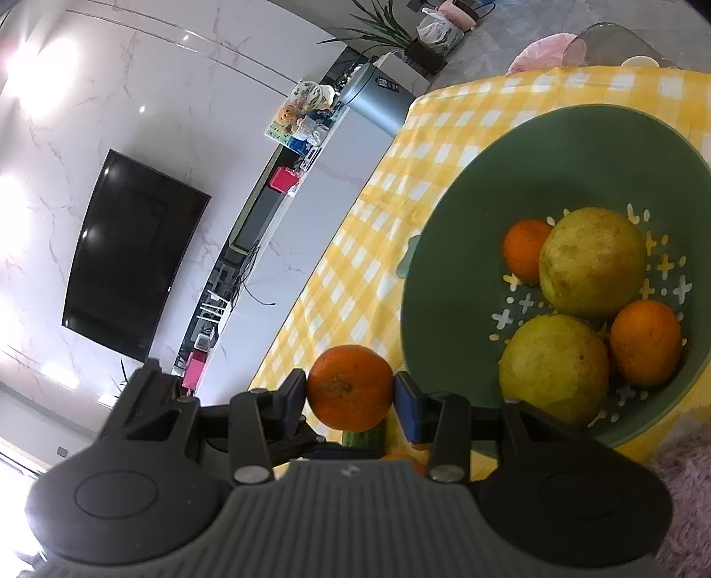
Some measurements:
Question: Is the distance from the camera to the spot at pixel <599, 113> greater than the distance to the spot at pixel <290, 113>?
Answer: no

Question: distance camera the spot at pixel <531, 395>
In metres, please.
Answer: About 0.14m from the camera.

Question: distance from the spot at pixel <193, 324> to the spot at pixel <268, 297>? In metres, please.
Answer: Best guess: 0.63m.

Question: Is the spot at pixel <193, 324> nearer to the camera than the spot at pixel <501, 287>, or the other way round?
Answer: The spot at pixel <501, 287> is closer to the camera.

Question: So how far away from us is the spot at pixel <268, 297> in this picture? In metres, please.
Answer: 1.81m.

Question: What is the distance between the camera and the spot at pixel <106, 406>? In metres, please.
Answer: It's 2.02m away.

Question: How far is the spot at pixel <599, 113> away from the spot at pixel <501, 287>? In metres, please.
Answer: My estimate is 0.15m.

